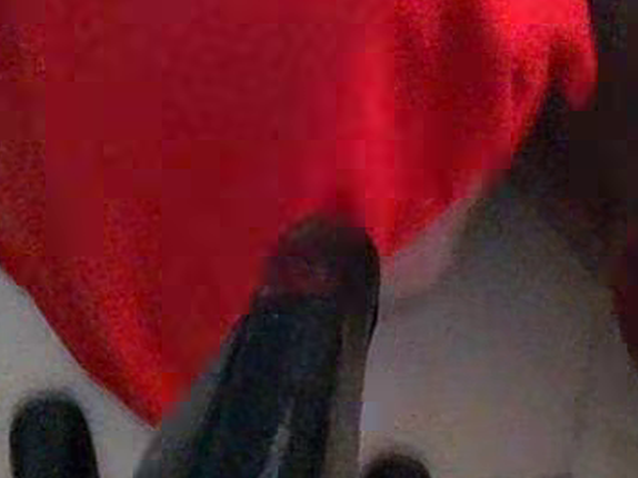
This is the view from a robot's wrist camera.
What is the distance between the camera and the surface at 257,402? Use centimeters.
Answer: 6.3
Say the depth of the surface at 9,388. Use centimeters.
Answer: 64.1
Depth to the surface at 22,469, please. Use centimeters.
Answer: 60.6
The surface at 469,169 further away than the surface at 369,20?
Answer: Yes.
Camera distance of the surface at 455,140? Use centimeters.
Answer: 25.4
